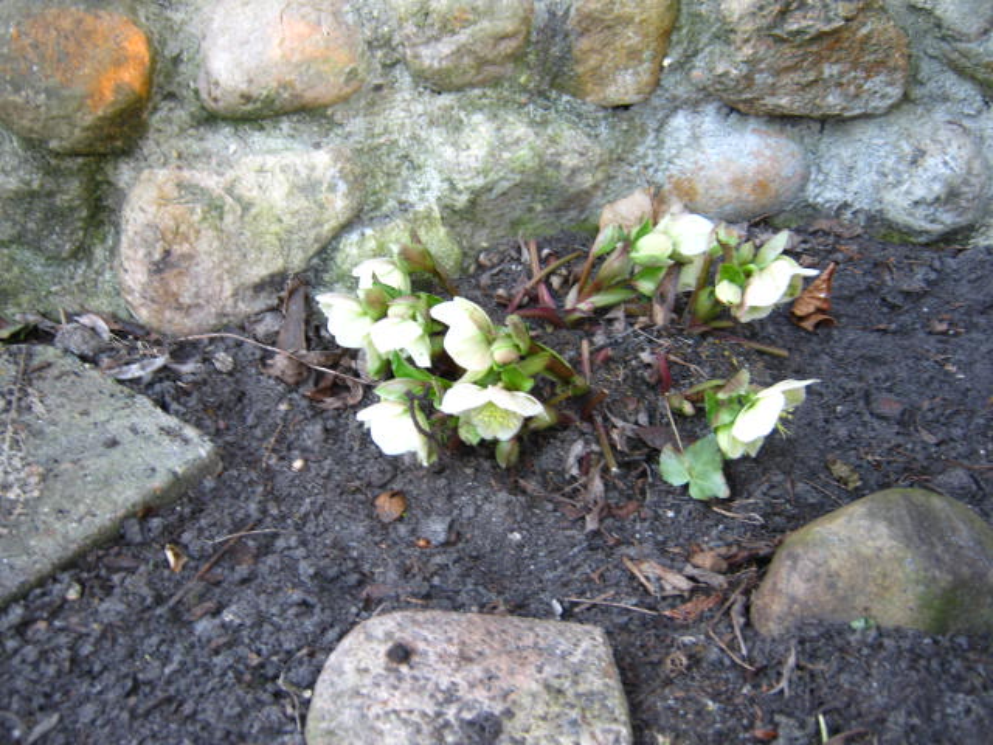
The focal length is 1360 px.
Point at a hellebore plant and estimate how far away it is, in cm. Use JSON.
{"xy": [674, 270], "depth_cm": 93.4}
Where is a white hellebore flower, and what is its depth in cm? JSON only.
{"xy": [489, 410], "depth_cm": 82.6}
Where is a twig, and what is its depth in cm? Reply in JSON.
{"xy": [276, 351], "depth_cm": 93.1}
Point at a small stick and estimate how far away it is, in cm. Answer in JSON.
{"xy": [613, 606], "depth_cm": 80.3}
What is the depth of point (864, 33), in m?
0.926
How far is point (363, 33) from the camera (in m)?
0.917
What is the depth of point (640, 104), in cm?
97.8
